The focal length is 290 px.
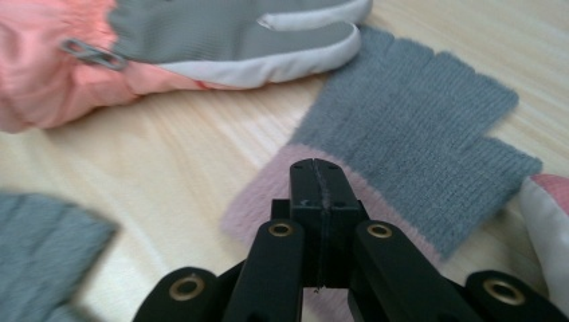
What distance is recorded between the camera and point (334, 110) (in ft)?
0.53

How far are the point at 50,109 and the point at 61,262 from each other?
0.07 m

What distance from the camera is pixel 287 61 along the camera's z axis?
0.15 meters

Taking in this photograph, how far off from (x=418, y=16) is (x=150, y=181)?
192 millimetres

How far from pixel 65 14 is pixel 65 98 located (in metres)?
0.04

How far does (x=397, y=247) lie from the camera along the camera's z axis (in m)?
0.06

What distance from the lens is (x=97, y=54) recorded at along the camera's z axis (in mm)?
139

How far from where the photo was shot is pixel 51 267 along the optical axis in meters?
0.13

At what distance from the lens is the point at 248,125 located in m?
0.16

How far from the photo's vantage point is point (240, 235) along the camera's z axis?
136 millimetres

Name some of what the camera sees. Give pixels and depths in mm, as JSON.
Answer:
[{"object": "pink glove", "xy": [550, 215], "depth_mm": 89}]

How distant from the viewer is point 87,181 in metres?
0.15

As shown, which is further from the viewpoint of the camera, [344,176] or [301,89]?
[301,89]

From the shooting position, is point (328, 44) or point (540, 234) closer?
point (540, 234)

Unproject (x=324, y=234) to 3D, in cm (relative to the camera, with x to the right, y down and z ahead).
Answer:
(1.0, 1.9, 7.4)

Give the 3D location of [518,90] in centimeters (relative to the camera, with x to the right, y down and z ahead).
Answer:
(13.1, -3.9, 16.1)

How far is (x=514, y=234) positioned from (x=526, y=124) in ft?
0.20

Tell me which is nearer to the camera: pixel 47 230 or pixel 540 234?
pixel 540 234
